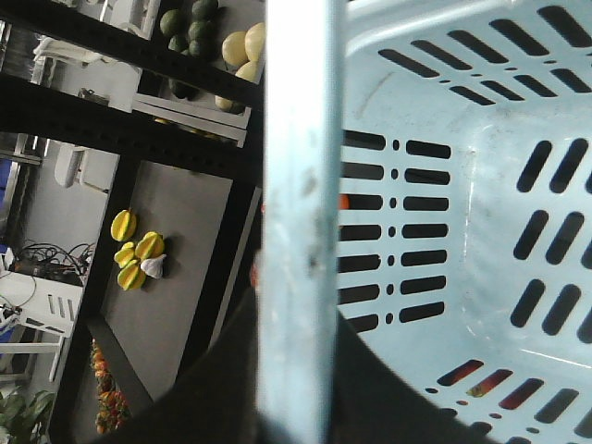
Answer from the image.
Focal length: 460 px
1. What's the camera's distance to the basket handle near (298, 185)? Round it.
3 in
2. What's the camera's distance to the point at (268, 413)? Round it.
3 in
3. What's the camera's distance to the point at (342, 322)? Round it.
4 in
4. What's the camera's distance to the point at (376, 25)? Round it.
8 in
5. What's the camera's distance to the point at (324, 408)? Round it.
3 in
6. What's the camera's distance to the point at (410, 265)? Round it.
11 in
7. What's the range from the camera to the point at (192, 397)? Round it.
3 in
